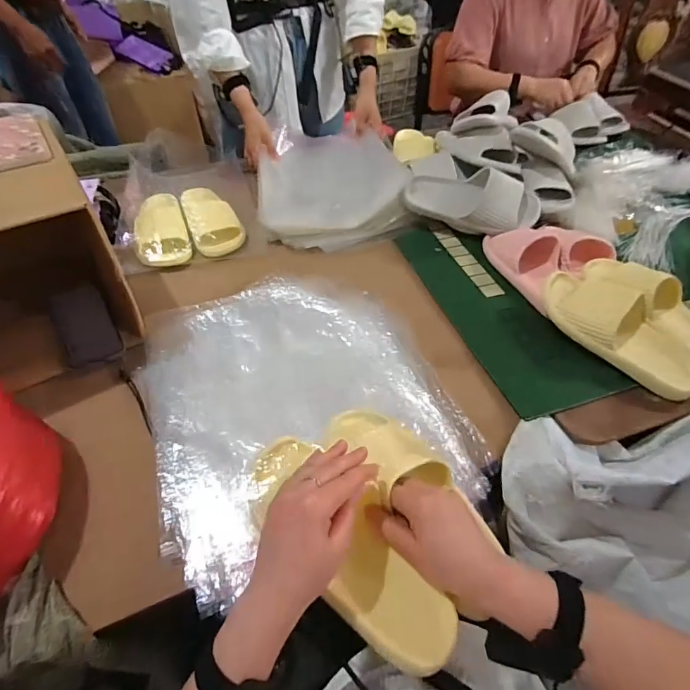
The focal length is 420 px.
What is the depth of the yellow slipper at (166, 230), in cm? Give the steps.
Edge pixels: (163, 193), (163, 268)
True size across the line of sight ≈ 14.6 cm
Apparent size = 268 - 193 = 75 px
Distance from the camera = focal length · true size / apparent size = 420 · 14.6 / 75 = 81.8 cm
